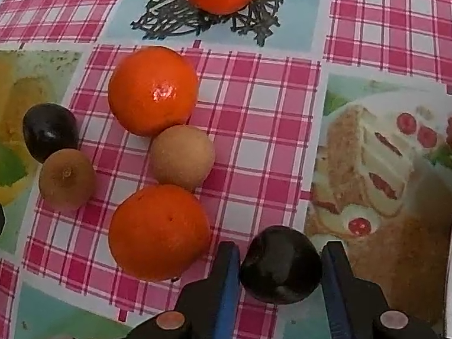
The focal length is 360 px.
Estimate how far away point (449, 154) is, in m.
0.143
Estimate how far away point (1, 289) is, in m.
0.132
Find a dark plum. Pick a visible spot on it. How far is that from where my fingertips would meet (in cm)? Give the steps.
Where the fingertips would meet: at (279, 258), depth ~ 12.9 cm
Dark plum: at (281, 273), depth ~ 11.1 cm
Forward = object depth - fingertip depth = 11.1 - 12.9 = -1.8 cm
Right of the fingertips ~ 0.1 cm
Down from the fingertips ~ 0.0 cm
Total distance = sqrt(forward**2 + right**2 + down**2) = sqrt((-1.8)**2 + 0.1**2 + 0.0**2) = 1.8 cm
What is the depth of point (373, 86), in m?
0.154
